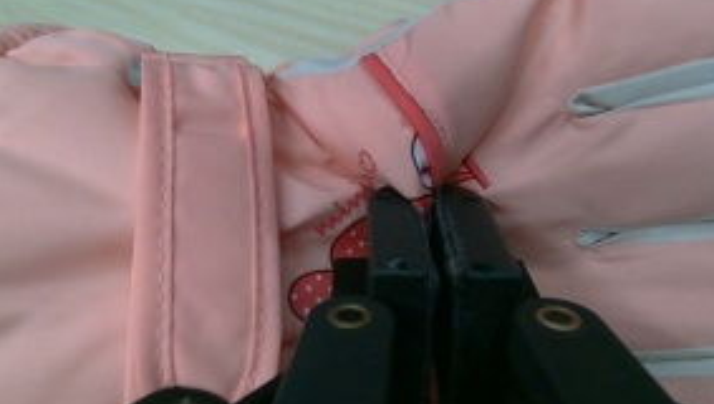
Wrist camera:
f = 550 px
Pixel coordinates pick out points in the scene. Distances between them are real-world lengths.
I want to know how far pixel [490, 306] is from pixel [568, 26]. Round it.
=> 2 inches
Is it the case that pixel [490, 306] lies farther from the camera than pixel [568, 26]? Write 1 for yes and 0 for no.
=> 0
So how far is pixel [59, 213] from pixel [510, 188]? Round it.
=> 3 inches
